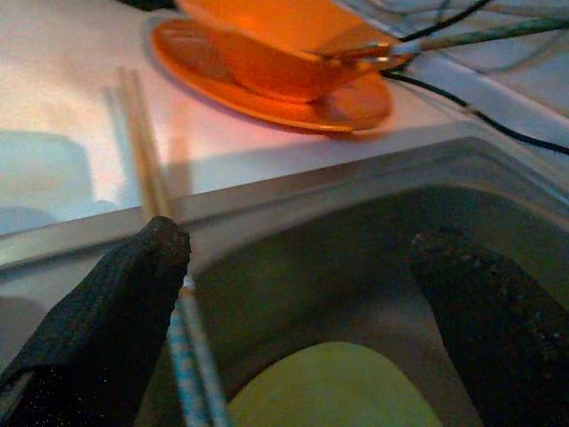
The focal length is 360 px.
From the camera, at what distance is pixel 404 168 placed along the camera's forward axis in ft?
0.934

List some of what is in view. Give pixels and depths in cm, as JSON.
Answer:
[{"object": "green plate", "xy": [333, 388], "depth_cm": 30.6}]

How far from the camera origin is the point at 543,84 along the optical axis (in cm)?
35.2

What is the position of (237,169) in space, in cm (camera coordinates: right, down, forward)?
(-2.9, -2.7, 23.2)

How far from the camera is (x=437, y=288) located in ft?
0.294

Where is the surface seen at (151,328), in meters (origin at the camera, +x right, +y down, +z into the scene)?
(-0.029, 0.026, 0.079)

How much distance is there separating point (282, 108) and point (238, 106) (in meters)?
0.045

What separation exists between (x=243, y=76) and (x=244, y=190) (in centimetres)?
12.1

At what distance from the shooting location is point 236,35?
0.228 m

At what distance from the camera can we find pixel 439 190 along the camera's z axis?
0.288 meters

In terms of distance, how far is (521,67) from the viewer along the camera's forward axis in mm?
361

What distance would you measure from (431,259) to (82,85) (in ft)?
0.888

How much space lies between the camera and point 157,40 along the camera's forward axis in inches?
12.24

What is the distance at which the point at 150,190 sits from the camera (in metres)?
0.181

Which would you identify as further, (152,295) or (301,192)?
(301,192)

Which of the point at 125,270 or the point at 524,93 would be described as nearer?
the point at 125,270

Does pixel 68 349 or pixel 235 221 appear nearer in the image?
pixel 68 349

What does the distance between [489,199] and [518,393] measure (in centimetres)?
27.1
